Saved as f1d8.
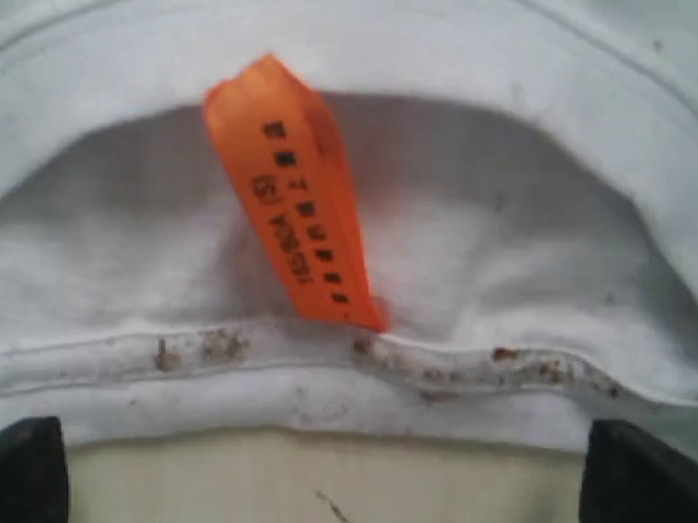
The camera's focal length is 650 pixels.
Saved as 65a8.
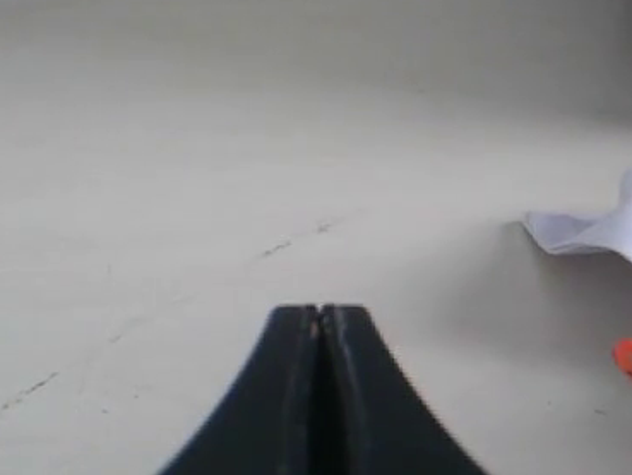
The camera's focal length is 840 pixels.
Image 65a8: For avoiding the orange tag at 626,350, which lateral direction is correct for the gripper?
left
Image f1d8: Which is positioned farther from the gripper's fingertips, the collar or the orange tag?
orange tag
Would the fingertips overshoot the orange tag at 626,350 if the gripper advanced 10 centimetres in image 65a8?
No
